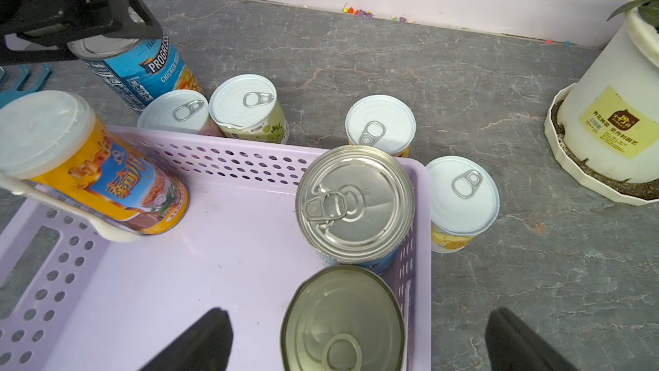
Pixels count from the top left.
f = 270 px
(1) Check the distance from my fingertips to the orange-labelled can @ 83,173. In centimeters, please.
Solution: 22.8 centimeters.
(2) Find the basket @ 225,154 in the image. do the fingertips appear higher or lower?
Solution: Lower.
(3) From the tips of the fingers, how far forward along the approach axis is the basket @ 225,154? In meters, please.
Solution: 0.181 meters.
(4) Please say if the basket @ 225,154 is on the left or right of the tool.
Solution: Left.
